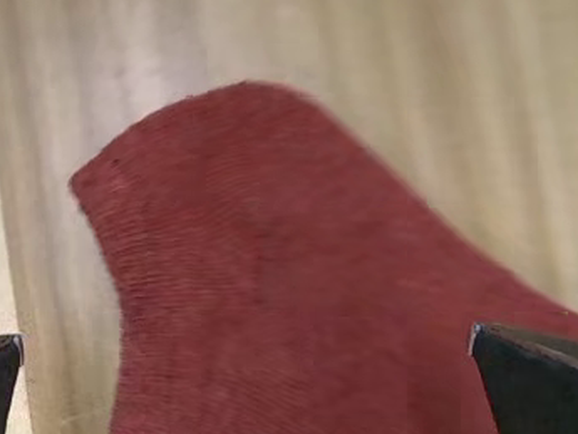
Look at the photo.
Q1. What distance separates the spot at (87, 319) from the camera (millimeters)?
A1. Estimated at 157 mm.

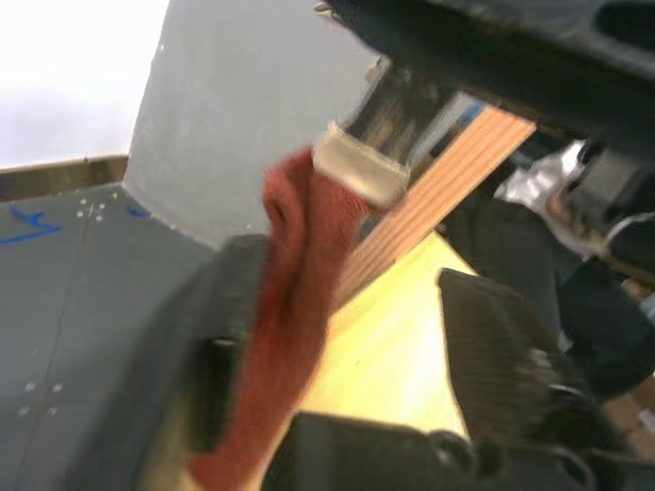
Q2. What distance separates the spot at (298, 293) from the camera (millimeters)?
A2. Estimated at 95 mm.

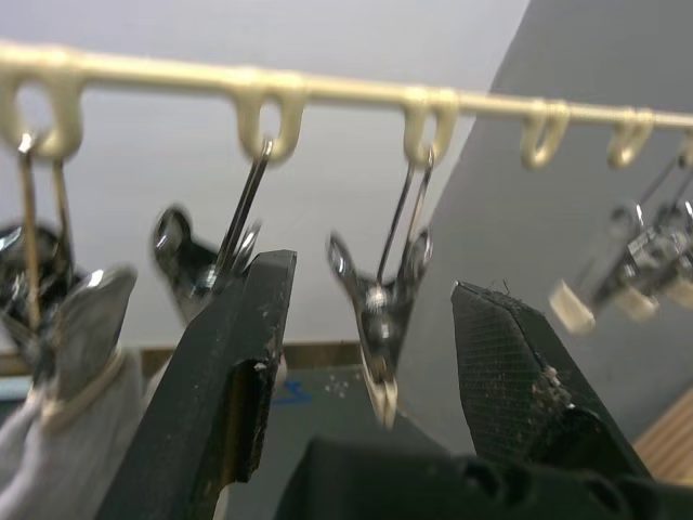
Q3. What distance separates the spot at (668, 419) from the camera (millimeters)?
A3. Estimated at 489 mm.

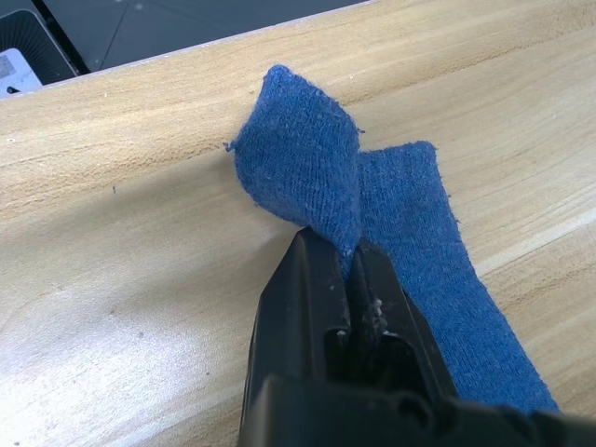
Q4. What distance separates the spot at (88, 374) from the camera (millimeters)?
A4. Estimated at 102 mm.

